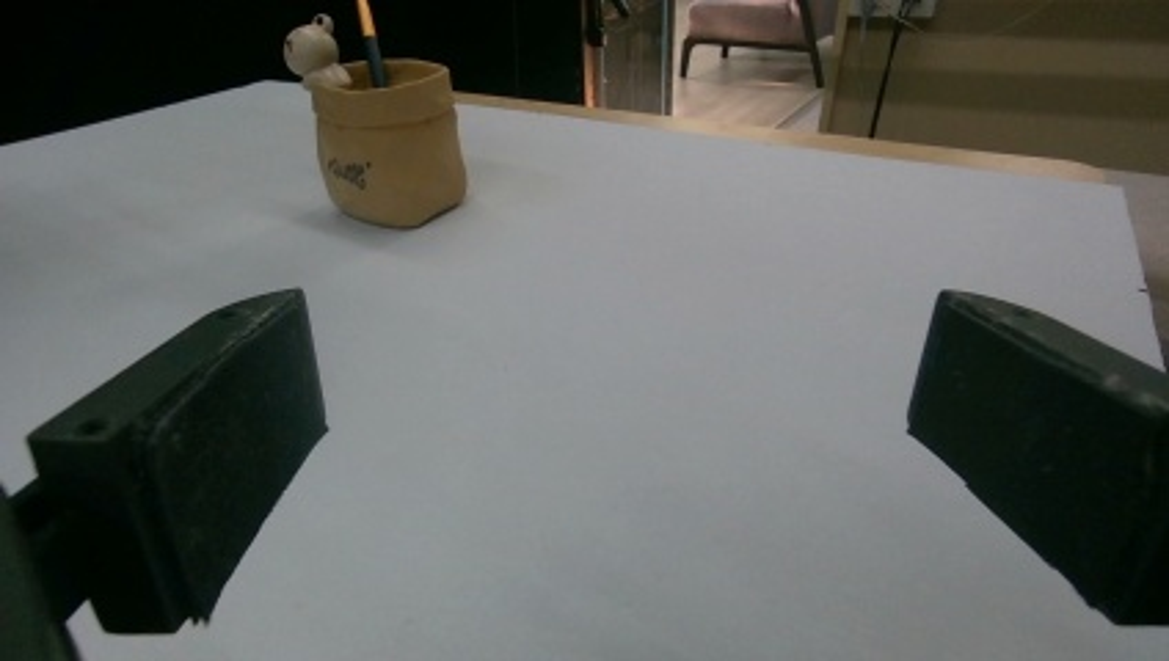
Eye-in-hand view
**Question:** Is the small tan pouch-shaped holder located at (387,130)'s width under 10 cm? Answer yes or no.
**Answer:** yes

**Question:** How far off is the small tan pouch-shaped holder located at (387,130) from whoever took this picture (cm)?
**Answer:** 30.6 cm

